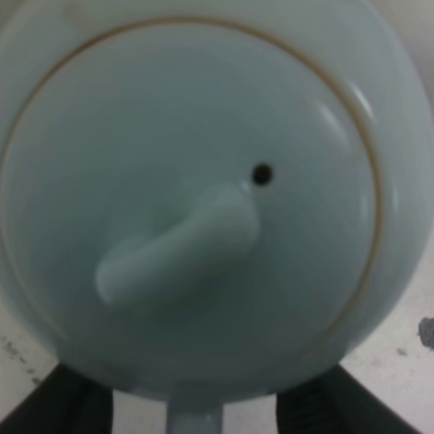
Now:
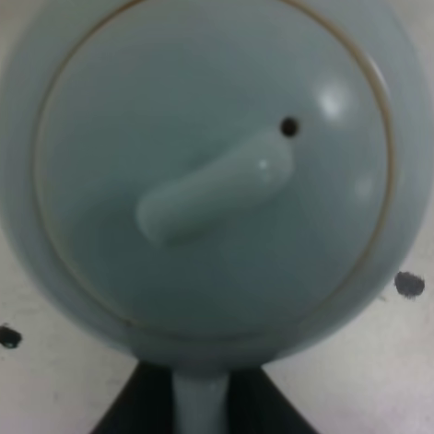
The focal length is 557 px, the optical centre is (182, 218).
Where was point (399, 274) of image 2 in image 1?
[424, 320]
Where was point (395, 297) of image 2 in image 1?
[419, 350]
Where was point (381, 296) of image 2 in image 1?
[399, 349]
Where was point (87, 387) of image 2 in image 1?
out of view
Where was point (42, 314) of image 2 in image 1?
out of view
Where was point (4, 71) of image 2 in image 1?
out of view
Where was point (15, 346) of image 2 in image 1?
out of view
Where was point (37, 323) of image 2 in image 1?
out of view
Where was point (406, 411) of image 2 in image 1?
out of view
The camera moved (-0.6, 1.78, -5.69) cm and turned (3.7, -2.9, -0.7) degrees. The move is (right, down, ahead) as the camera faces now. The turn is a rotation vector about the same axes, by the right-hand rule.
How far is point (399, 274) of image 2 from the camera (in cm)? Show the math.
In image 1: (424, 320)
Lens distortion: small
Corrected for the turn = (424, 320) rotated by (-3.7, 2.9, 0.7) degrees = (461, 364)
Disparity in y = 364 - 274 = 90 px
Pixels from centre = 364 - 218 = 146 px
Depth = (focal length * move down - pixels from centre * move ahead) / disparity = (557 * 1.78 - 146 * (-5.69)) / 90 = (991.46 - (-830.74)) / 90 = 1822.2 / 90 = 20.2 cm
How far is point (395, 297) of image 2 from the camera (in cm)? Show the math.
In image 1: (419, 350)
Lens distortion: small
Corrected for the turn = (419, 350) rotated by (-3.7, 2.9, 0.7) degrees = (456, 395)
Disparity in y = 395 - 297 = 98 px
Pixels from centre = 395 - 218 = 177 px
Depth = (focal length * move down - pixels from centre * move ahead) / disparity = (557 * 1.78 - 177 * (-5.69)) / 98 = (991.46 - (-1007.13)) / 98 = 1998.59 / 98 = 20.4 cm
